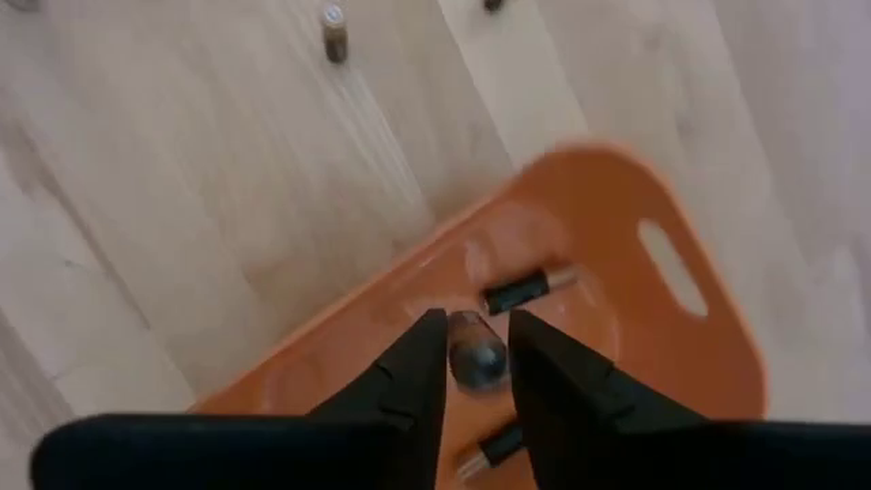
required lateral move for the deeper orange tray near [679, 313]	right
the deeper orange tray near [679, 313] depth from viewpoint	185 mm
